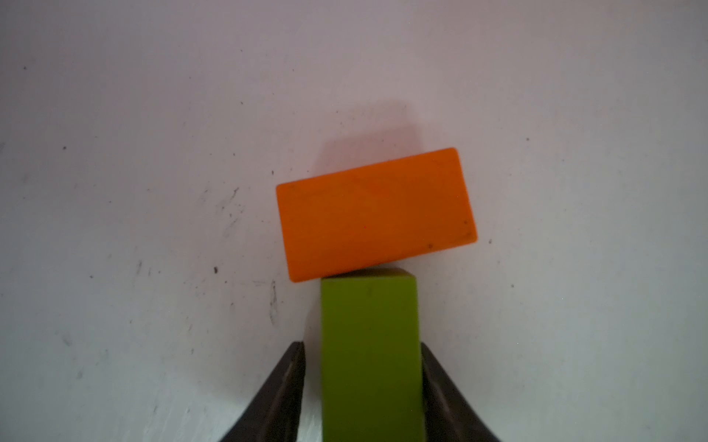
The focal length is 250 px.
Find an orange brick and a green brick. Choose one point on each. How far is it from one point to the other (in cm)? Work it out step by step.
Orange brick: at (384, 212), depth ≈ 7.9 cm
Green brick: at (372, 373), depth ≈ 7.6 cm
Gap in the image plane ≈ 4.6 cm
Depth gap = 7.9 - 7.6 = 0.3 cm
Distance = √(gap in the image plane² + depth gap²) = √(4.6² + 0.3²) = 4.6 cm
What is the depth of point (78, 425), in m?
0.097
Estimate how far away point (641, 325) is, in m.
0.100
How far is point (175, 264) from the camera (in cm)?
10.3
